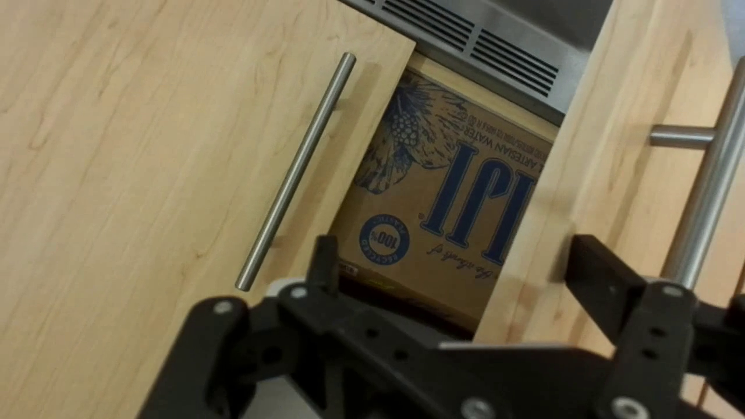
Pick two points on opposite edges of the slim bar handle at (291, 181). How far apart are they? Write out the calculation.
True size ≈ 19.6 cm
Opposite edges: (241, 289), (351, 54)
Size in the image = √((351 - 241)² + (289 - 54)²) = 259 px
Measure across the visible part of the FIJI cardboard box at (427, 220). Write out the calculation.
True size ≈ 19.7 cm
Opposite edges: (395, 296), (479, 104)
Size in the image = √((479 - 395)² + (296 - 104)²) = 210 px
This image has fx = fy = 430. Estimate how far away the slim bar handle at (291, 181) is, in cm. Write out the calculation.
Distance = focal length · true size / size in the image = 430 · 19.6 / 259 = 32.5 cm
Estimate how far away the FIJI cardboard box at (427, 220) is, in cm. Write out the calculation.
Distance = focal length · true size / size in the image = 430 · 19.7 / 210 = 40.3 cm
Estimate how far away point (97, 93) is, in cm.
33.1
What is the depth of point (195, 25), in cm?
35.0
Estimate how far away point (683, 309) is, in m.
0.108
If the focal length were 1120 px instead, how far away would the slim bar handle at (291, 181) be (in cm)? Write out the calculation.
Distance = focal length · true size / size in the image = 1120 · 19.6 / 259 = 84.8 cm
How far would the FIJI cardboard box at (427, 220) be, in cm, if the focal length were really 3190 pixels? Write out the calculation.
Distance = focal length · true size / size in the image = 3190 · 19.7 / 210 = 299.3 cm
